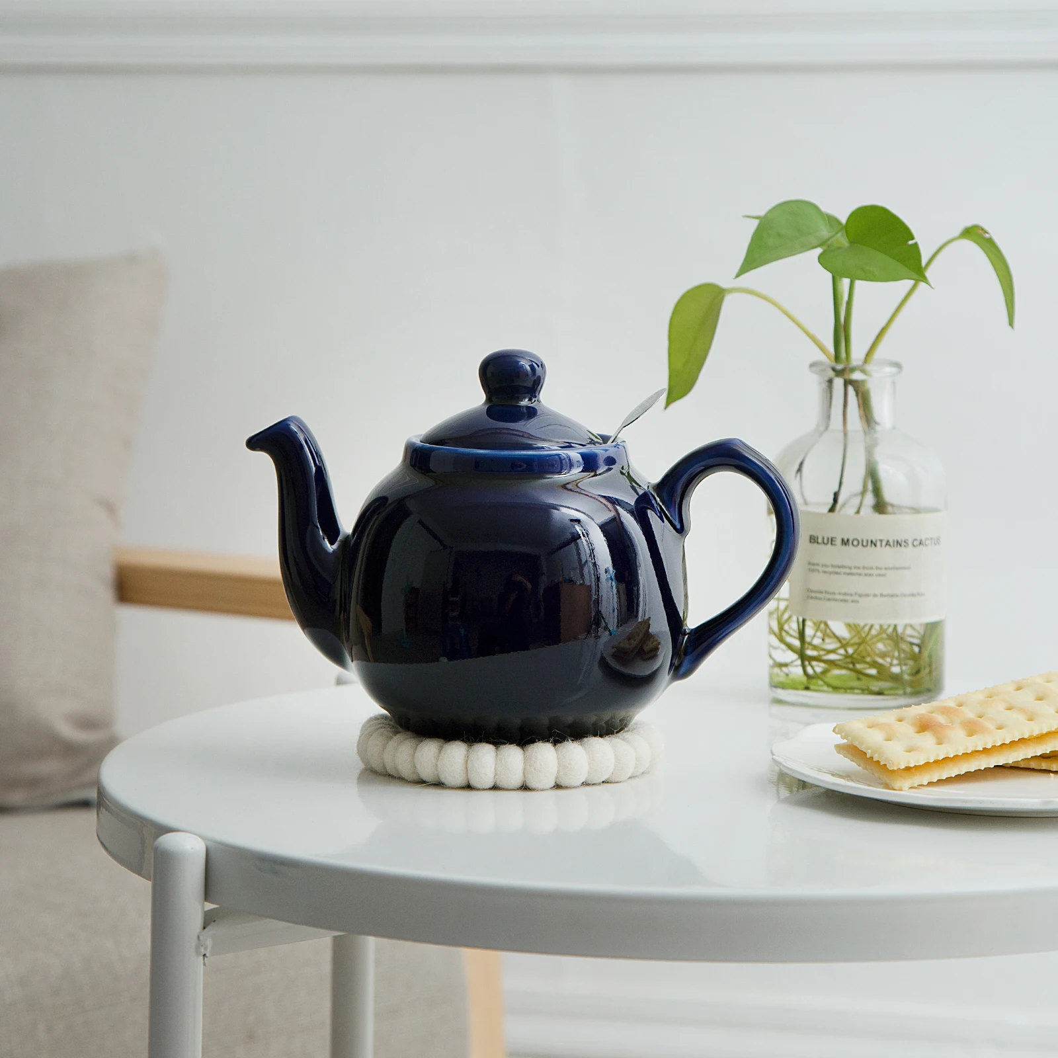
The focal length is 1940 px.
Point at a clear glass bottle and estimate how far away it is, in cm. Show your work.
Pixel: (860, 553)
Edge pixels: (860, 706), (863, 366)
Apparent size = √((863 − 860)² + (706 − 366)²) = 340 px
Physical size ≈ 18.2 cm
Distance = focal length × physical size ÷ apparent size = 1940 × 18.2 ÷ 340 = 103.8 cm
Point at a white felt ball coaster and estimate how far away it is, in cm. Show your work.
Pixel: (507, 760)
Edge pixels: (357, 754), (659, 760)
Apparent size = √((659 − 357)² + (760 − 754)²) = 302 px
Physical size ≈ 13.2 cm
Distance = focal length × physical size ÷ apparent size = 1940 × 13.2 ÷ 302 = 84.8 cm
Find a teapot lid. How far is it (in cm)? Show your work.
Pixel: (510, 410)
Edge pixels: (423, 434), (601, 438)
Apparent size = √((601 − 423)² + (438 − 434)²) = 178 px
Physical size ≈ 8.0 cm
Distance = focal length × physical size ÷ apparent size = 1940 × 8.0 ÷ 178 = 87.2 cm
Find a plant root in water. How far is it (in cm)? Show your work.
Pixel: (853, 655)
Edge pixels: (770, 647), (941, 666)
Apparent size = √((941 − 770)² + (666 − 647)²) = 172 px
Physical size ≈ 9.3 cm
Distance = focal length × physical size ÷ apparent size = 1940 × 9.3 ÷ 172 = 104.9 cm
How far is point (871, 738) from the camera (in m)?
0.824
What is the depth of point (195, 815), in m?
0.797
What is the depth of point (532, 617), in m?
0.818
